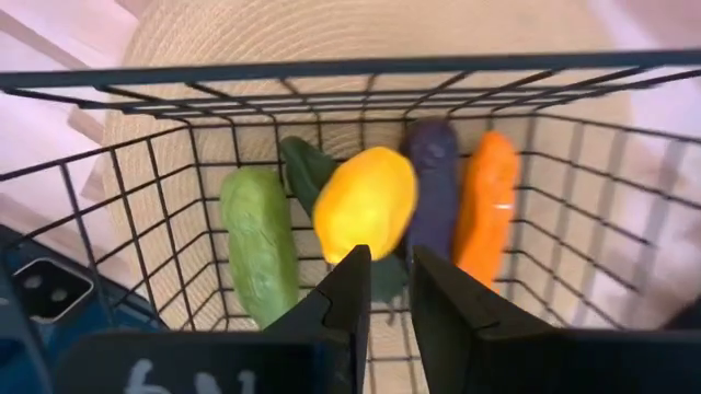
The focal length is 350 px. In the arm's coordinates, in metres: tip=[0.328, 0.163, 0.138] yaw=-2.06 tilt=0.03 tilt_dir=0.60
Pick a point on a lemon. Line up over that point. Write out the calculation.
Lemon: at (366, 205)
Going straight down, the gripper lands at: (380, 181)
Error right in the picture ≈ -0.008 m
Error up in the picture ≈ -0.011 m
Picture right, in the arm's axes = (cos(yaw), sin(yaw)) = (cos(-2.06), sin(-2.06)) = (-0.470, -0.883)
Picture up, in the arm's axes = (-sin(yaw), cos(yaw)) = (0.883, -0.470)
Move = error right × picture right + error up × picture up = -0.008 × (-0.470, -0.883) + (-0.011) × (0.883, -0.470) = (-0.006, 0.012) m
New position = tip + move = (0.328, 0.163) + (-0.006, 0.012) = (0.322, 0.175) m
Length of the move = √((-0.006)² + 0.012²) = 0.013 m
Lined up already (within 0.02 m)? 0.013 < 0.02, so yes
